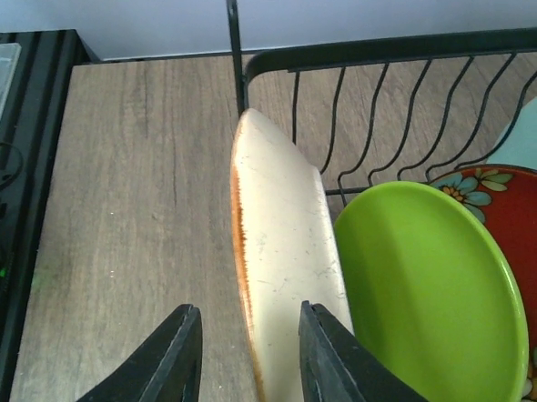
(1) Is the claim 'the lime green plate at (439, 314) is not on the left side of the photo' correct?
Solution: yes
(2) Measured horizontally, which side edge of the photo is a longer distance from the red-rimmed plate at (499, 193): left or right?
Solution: left
